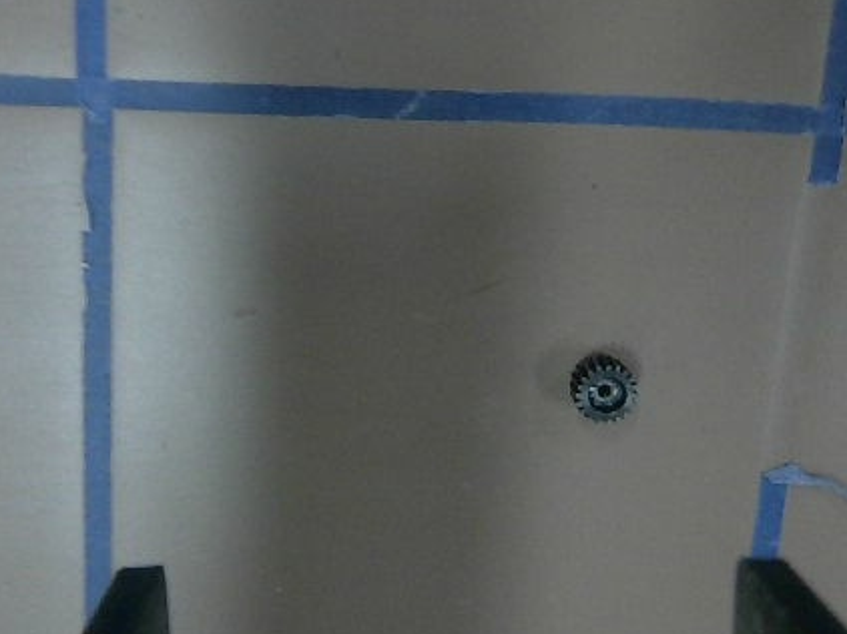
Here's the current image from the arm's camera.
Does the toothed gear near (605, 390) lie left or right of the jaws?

Right

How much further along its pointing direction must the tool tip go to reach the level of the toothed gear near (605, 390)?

About 16.0 cm

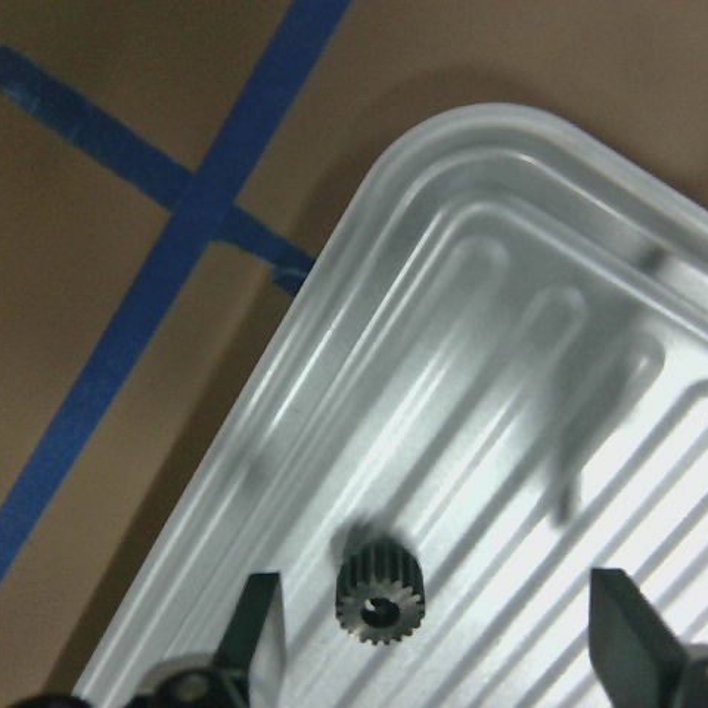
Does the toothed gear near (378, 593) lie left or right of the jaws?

Left

